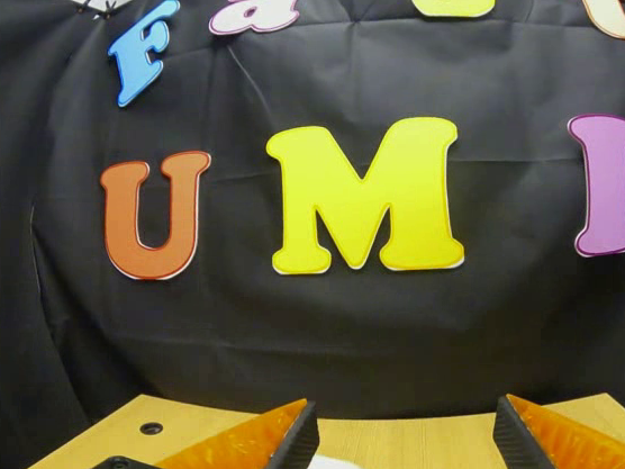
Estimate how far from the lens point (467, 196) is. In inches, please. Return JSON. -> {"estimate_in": 21.8}
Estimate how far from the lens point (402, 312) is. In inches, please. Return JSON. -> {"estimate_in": 22.8}
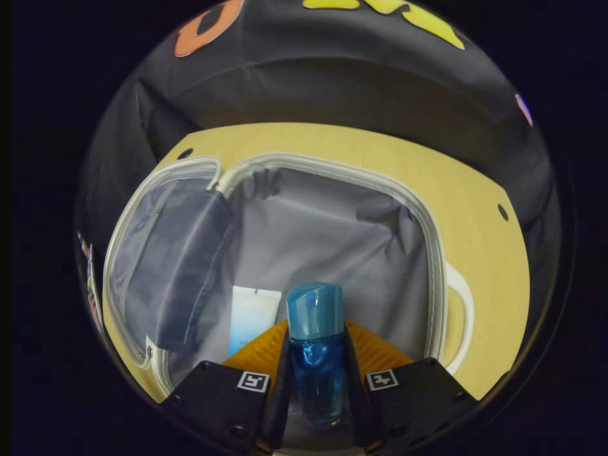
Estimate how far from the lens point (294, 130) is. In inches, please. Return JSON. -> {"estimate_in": 15.6}
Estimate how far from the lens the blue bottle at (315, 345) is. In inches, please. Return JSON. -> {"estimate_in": 4.0}
